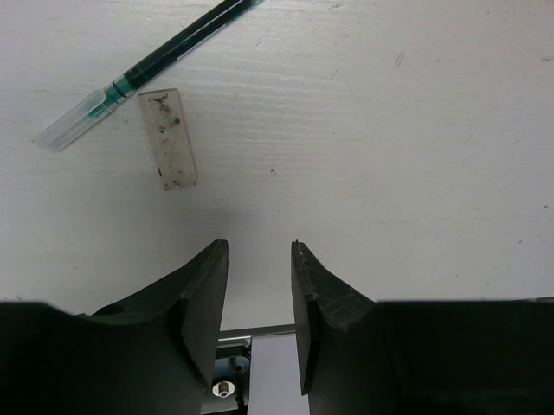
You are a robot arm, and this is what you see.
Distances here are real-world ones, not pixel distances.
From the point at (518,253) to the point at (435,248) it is 9 centimeters.
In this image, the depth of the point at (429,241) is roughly 27 centimeters.
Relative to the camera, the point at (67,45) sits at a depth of 16 centimeters.
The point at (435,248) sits 27 centimeters from the camera.
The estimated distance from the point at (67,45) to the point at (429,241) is 27 centimeters.
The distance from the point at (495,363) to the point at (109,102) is 19 centimeters.
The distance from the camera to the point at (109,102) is 18 centimeters.
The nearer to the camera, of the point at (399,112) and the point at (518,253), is the point at (399,112).
